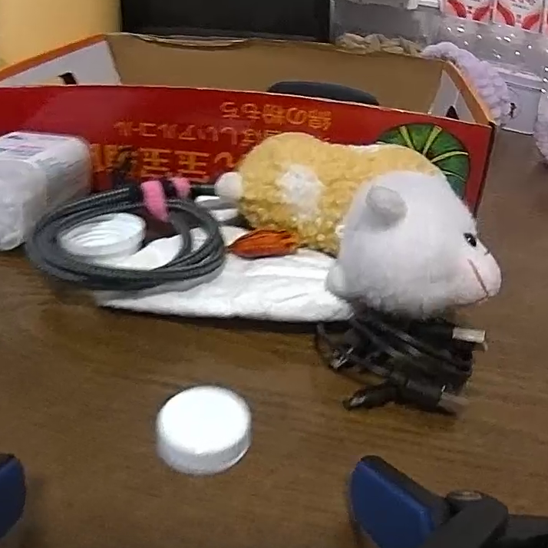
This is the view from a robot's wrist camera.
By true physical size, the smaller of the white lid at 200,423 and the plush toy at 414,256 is the white lid.
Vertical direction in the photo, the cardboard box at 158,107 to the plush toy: down.
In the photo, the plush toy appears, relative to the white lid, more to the right.
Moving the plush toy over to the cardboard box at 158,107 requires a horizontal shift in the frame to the left.
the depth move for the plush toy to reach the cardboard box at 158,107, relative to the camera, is farther
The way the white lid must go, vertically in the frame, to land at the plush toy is up.
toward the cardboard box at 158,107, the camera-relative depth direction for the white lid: farther
